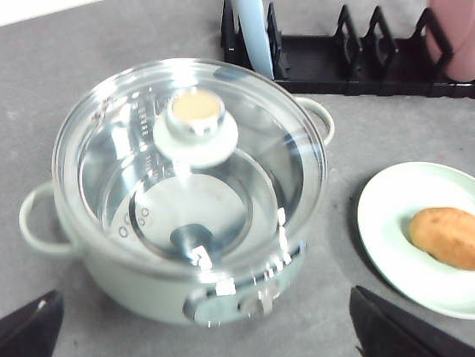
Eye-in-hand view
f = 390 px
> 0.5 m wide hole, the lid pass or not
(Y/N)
Y
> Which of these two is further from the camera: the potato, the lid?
the potato
